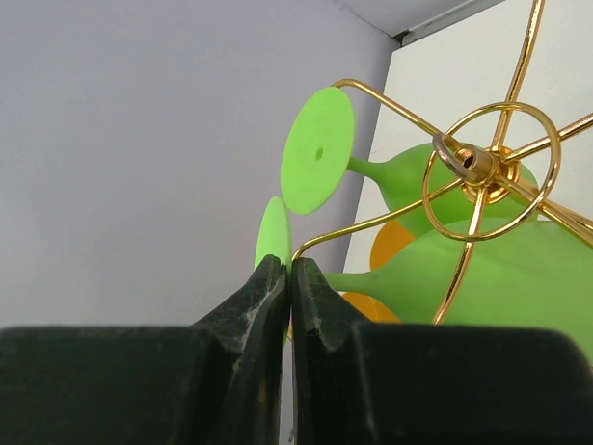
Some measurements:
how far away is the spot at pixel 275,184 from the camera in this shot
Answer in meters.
0.67 m
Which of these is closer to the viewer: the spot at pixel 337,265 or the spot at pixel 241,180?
The spot at pixel 241,180
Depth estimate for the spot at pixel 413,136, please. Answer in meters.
0.64 m
